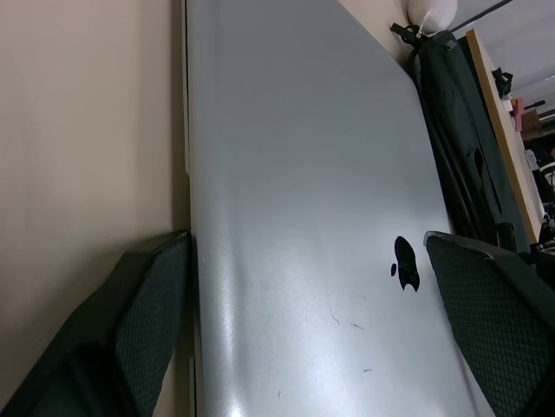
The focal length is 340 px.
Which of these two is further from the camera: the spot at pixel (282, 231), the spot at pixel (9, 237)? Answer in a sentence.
The more distant is the spot at pixel (282, 231).
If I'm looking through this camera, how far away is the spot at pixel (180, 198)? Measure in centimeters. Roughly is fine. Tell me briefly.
About 11 cm from the camera.
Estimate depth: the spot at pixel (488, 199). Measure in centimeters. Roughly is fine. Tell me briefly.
Approximately 36 cm.
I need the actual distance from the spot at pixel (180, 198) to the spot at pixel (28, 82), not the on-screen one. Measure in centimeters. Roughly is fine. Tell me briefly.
Just about 5 cm.
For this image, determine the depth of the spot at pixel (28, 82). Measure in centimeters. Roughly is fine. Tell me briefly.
About 8 cm from the camera.
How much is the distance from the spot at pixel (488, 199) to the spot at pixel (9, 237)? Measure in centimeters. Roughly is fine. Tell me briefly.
Estimated: 41 cm.
